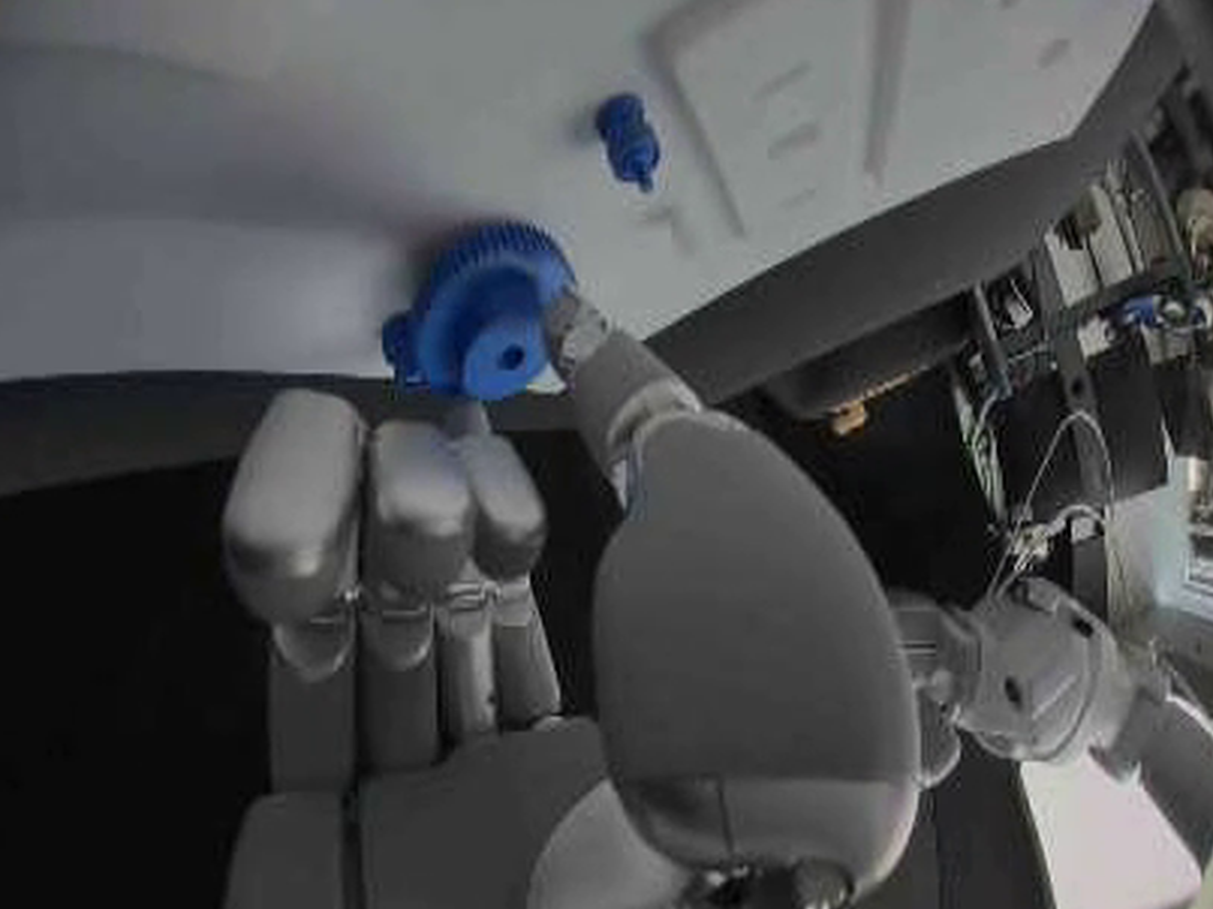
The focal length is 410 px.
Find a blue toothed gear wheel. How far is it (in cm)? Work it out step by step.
Position in the image: (471, 326)
Endpoints: (432, 387), (549, 239)
Span in pixels = √((549 - 432)² + (387 - 239)²) = 189 px
True span ≈ 5.7 cm
Depth = focal length × true span / span in pixels = 410 × 5.7 / 189 = 12.4 cm
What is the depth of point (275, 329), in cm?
11.7
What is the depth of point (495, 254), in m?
0.11
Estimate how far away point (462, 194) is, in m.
0.10
